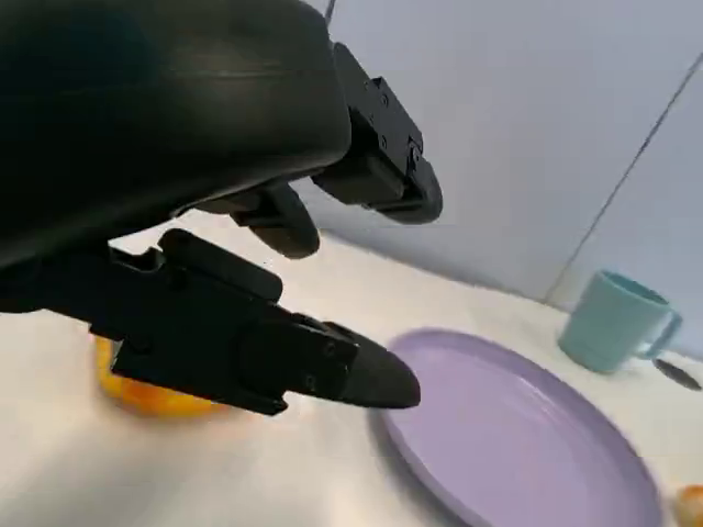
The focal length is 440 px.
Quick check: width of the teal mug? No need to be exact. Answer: 96 mm
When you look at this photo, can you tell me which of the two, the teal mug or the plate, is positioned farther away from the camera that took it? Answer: the teal mug
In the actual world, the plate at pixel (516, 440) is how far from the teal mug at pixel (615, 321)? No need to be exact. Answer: 198 mm
